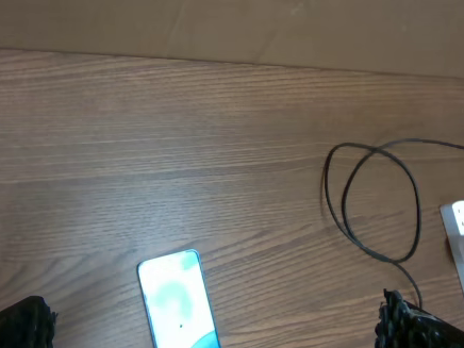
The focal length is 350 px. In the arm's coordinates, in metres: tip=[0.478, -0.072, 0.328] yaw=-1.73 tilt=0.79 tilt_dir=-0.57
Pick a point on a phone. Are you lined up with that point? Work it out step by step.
Phone: pixel (169, 275)
Spot straight below the gripper: (108, 287)
Offset right in the picture ≈ 0.068 m
Offset up in the picture ≈ 0.015 m
Picture right, in the arm's axes = (cos(yaw), sin(yaw)) = (cos(-1.73), sin(-1.73)) = (-0.159, -0.987)
Picture up, in the arm's axes = (-sin(yaw), cos(yaw)) = (0.987, -0.159)
Move = offset right * picture right + offset up * picture up = 0.068 * (-0.159, -0.987) + 0.015 * (0.987, -0.159) = (0.004, -0.070) m
Goal = tip + move = (0.478, -0.072) + (0.004, -0.070) = (0.482, -0.142) m
Distance to move = sqrt(0.004^2 + (-0.070)^2) = 0.070 m
Lined up (within 0.02 m)? 0.070 >= 0.02, so no
